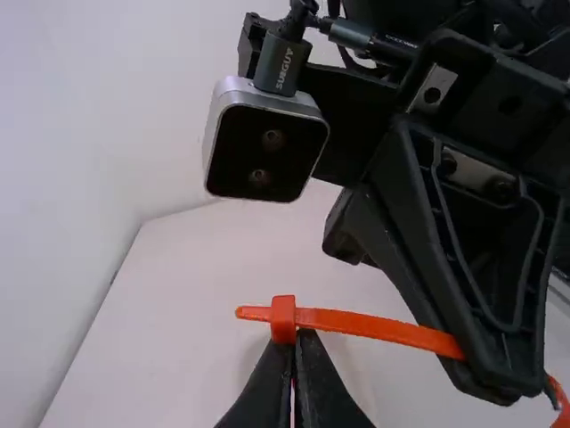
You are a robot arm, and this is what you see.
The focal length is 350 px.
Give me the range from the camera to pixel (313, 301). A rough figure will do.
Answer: It's roughly 52 cm from the lens.
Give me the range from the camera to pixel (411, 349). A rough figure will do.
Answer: It's roughly 41 cm from the lens.
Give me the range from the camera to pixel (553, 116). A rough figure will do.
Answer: It's roughly 12 cm from the lens.
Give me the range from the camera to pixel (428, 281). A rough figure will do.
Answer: It's roughly 9 cm from the lens.
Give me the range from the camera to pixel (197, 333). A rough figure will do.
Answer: It's roughly 52 cm from the lens.
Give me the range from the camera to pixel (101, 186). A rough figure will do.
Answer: It's roughly 77 cm from the lens.
